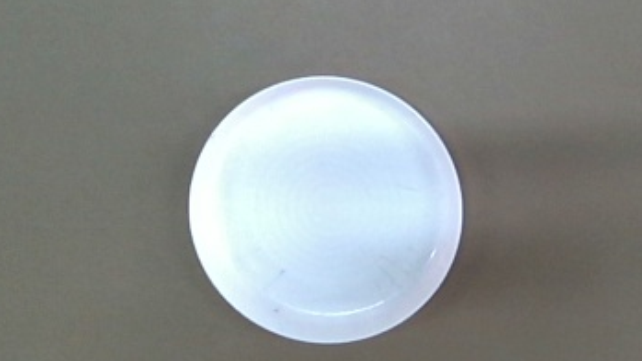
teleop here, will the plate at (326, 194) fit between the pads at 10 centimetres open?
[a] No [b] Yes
a
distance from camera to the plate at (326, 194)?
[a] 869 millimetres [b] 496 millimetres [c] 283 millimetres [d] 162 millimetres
b
